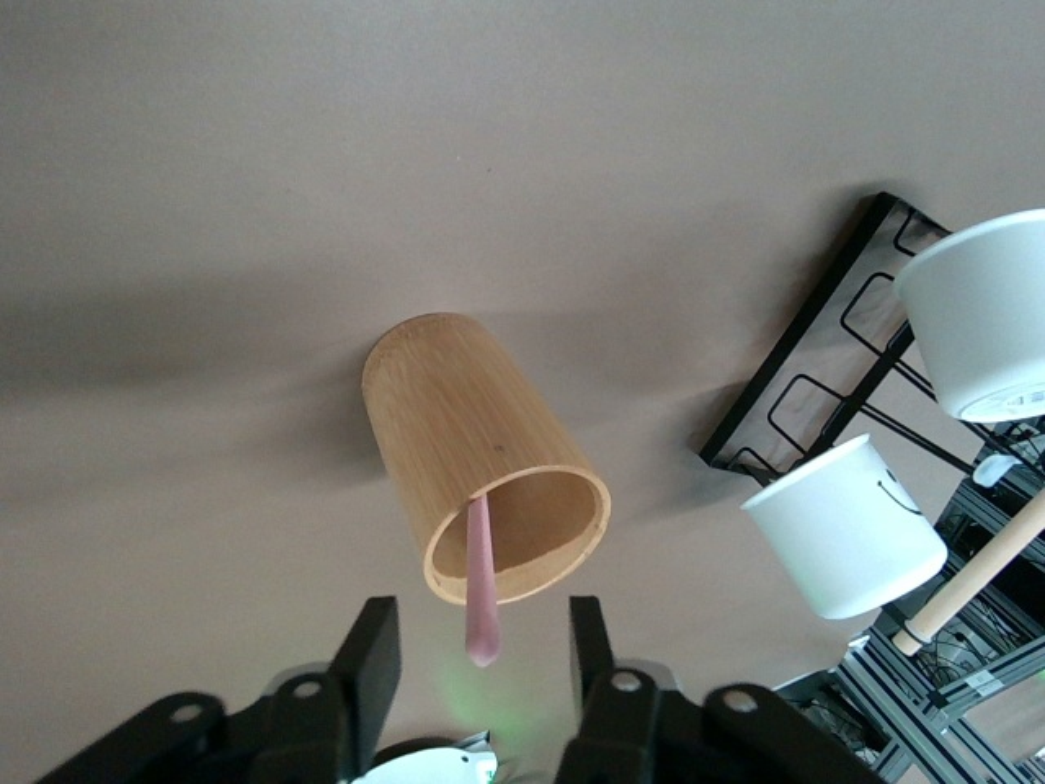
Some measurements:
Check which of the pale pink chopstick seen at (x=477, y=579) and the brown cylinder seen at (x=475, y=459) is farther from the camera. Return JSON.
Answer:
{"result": "brown cylinder"}
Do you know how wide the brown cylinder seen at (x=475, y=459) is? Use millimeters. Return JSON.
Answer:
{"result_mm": 74}
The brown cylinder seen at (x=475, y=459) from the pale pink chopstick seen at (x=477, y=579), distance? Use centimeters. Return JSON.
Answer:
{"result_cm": 6.9}
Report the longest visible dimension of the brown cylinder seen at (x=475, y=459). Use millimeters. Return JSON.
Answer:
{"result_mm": 142}
